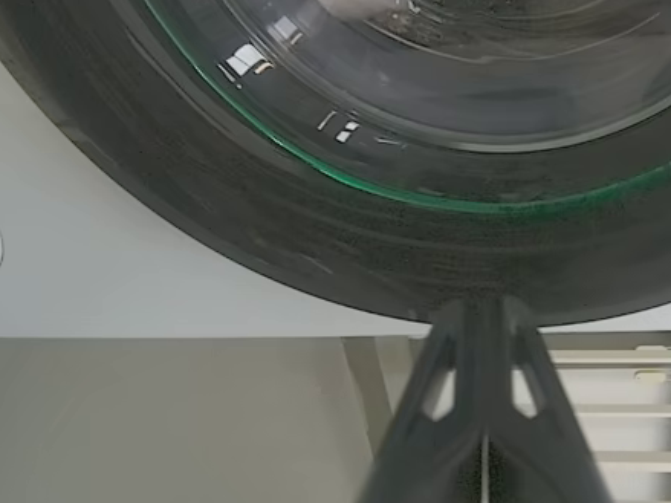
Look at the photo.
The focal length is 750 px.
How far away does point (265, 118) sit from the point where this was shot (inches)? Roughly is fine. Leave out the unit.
15
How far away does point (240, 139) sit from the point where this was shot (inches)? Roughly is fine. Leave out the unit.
15
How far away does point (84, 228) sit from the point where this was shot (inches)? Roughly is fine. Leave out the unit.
18
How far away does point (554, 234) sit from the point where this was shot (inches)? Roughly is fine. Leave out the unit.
15
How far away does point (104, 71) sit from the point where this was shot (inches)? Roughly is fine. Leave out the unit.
14
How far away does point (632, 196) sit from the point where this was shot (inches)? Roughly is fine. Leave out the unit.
14
